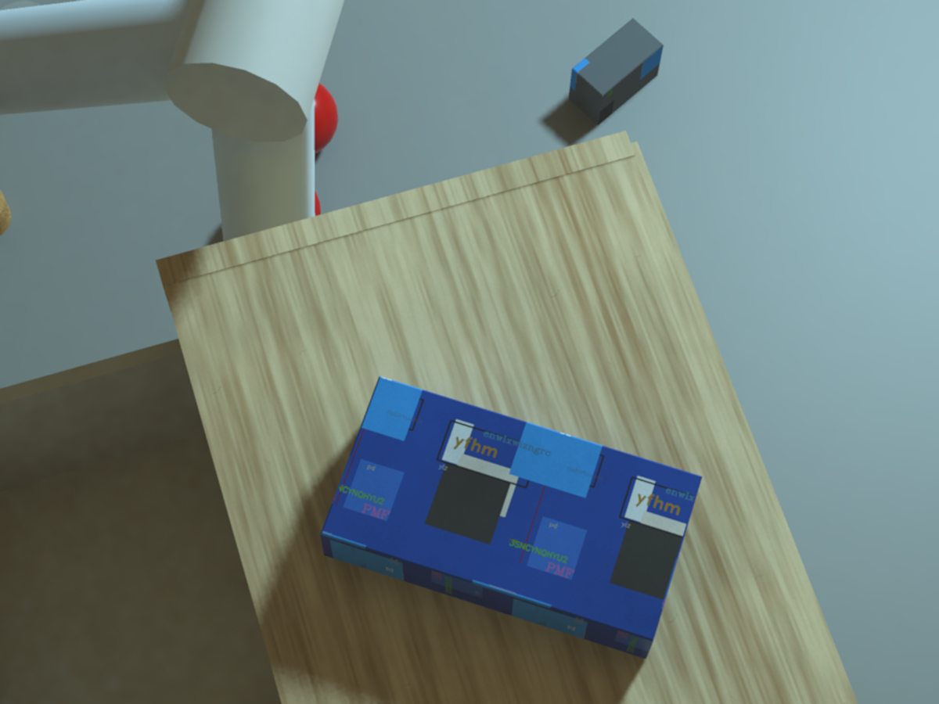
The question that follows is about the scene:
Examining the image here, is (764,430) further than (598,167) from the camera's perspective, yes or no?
Yes

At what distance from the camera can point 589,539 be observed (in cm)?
87.3

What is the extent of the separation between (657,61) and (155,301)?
0.483 metres

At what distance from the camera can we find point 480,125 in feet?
5.709

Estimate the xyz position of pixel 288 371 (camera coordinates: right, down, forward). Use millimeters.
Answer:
(-86, 9, 938)

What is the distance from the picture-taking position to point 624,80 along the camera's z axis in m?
1.705

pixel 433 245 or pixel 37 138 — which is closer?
pixel 433 245

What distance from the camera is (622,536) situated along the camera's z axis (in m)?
0.874

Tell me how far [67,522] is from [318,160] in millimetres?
706

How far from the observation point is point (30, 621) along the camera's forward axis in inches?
41.43

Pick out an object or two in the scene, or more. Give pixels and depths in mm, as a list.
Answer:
- box [511,516]: 877 mm

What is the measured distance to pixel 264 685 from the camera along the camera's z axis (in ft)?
3.415

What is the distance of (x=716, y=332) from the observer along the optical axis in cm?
166.7

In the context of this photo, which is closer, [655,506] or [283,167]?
[655,506]

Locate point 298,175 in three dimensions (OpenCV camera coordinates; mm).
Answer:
(-89, -92, 1030)

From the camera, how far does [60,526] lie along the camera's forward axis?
3.519 ft

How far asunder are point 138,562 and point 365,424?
231 mm

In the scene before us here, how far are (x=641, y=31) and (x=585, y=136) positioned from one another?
102mm
